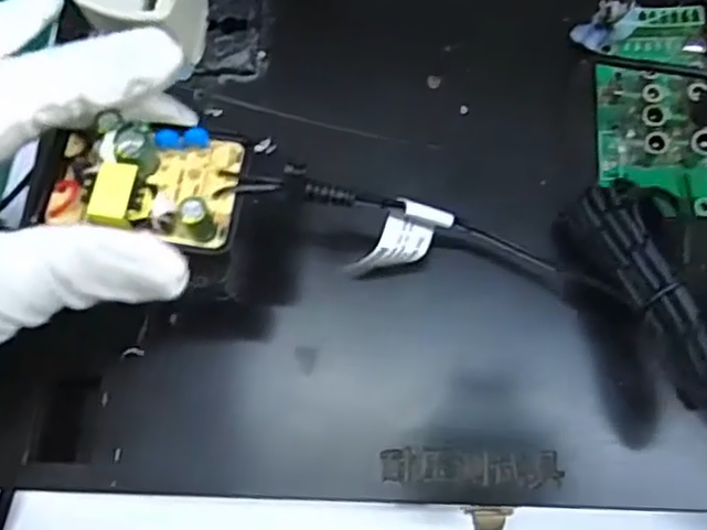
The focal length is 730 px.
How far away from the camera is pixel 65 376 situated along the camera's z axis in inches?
10.31

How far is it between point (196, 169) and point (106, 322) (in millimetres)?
75

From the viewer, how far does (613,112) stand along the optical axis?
0.869 ft

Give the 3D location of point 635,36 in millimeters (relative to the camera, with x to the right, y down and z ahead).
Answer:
(106, -86, 269)

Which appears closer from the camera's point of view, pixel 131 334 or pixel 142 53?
pixel 142 53

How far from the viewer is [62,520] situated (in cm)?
31.4

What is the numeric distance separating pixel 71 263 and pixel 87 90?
0.046 m

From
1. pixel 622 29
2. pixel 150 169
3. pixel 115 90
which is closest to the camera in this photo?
pixel 115 90

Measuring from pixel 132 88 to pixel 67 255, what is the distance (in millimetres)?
48

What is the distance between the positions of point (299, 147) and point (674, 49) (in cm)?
14.6

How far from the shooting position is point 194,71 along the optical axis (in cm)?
28.6

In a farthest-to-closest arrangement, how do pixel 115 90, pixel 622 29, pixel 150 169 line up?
1. pixel 622 29
2. pixel 150 169
3. pixel 115 90

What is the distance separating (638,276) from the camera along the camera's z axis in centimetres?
21.2

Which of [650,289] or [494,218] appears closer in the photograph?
[650,289]

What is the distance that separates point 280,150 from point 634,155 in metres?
0.131

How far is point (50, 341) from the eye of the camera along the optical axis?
26.4cm

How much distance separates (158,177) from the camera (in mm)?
219

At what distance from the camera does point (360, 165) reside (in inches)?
10.98

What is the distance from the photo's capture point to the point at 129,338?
10.37 inches

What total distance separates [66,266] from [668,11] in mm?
221

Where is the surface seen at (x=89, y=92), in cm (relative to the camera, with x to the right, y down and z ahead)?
(-6.5, -4.3, 18.8)

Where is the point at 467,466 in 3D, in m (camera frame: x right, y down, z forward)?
(0.038, 0.068, 0.242)

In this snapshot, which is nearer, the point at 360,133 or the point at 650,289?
the point at 650,289
